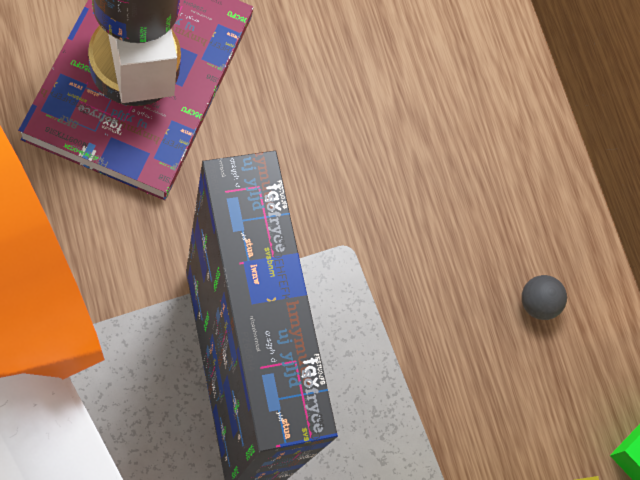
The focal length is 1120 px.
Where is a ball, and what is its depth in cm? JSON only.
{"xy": [544, 297], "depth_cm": 104.0}
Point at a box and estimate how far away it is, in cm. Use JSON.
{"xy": [255, 322], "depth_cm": 74.7}
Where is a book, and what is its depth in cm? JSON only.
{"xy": [136, 132], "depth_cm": 104.7}
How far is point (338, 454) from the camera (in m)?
1.005
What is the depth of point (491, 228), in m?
1.098
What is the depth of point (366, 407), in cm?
102.3
